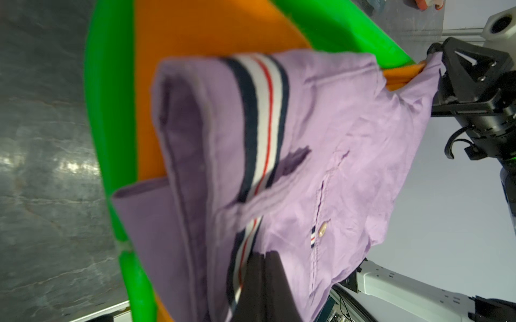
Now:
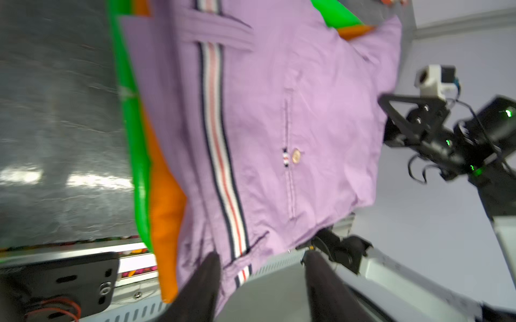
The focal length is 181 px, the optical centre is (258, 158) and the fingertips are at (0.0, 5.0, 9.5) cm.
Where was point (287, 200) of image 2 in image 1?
[309, 281]
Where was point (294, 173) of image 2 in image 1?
[319, 248]
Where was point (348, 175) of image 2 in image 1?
[368, 226]
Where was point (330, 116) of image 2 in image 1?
[362, 174]
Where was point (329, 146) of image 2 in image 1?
[355, 204]
